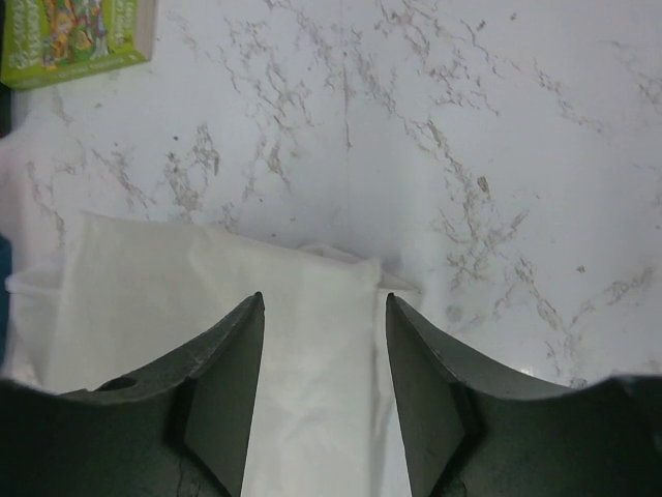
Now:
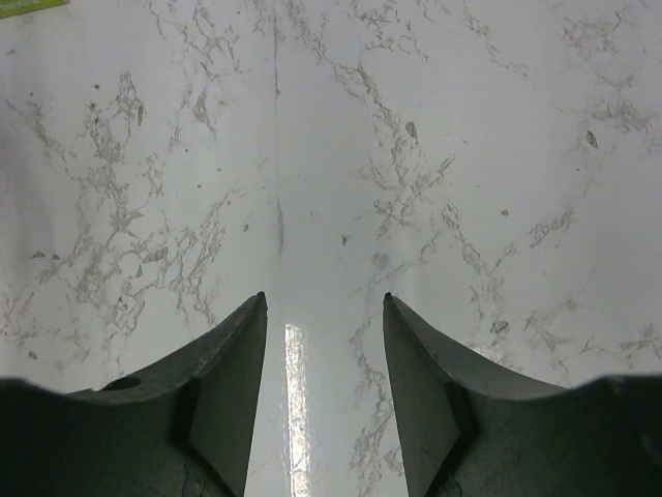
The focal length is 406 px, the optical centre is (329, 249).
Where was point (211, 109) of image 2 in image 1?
[284, 160]
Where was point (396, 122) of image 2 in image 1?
[467, 177]
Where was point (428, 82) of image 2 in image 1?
[499, 137]
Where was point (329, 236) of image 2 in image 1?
[402, 287]
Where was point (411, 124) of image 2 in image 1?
[482, 179]
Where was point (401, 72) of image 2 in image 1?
[472, 128]
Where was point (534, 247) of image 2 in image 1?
[612, 305]
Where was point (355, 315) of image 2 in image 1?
hidden
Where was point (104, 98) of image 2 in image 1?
[183, 149]
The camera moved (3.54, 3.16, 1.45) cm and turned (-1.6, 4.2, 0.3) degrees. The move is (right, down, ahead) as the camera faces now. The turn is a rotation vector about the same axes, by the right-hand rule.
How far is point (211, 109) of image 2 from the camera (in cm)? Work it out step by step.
Same point in image 1: (284, 160)
Lens distortion: small
Corrected for the turn = (284, 160) rotated by (1.6, -4.2, -0.3) degrees = (253, 147)
Shift in x = 253 - 211 = 42 px
Pixels from centre = 253 - 329 = -76 px
Depth = (focal length * move right - pixels from centre * move ahead) / shift = (406 * 3.54 - (-76) * 1.45) / 42 = (1437.24 - (-110.2)) / 42 = 1547.44 / 42 = 36.8 cm
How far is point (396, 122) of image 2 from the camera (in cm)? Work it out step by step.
Same point in image 1: (467, 177)
Lens distortion: small
Corrected for the turn = (467, 177) rotated by (1.6, -4.2, -0.3) degrees = (435, 166)
Shift in y = 166 - 122 = 44 px
Pixels from centre = 166 - 249 = -83 px
Depth = (focal length * move down - pixels from centre * move ahead) / shift = (406 * 3.16 - (-83) * 1.45) / 44 = (1282.96 - (-120.35)) / 44 = 1403.31 / 44 = 31.9 cm
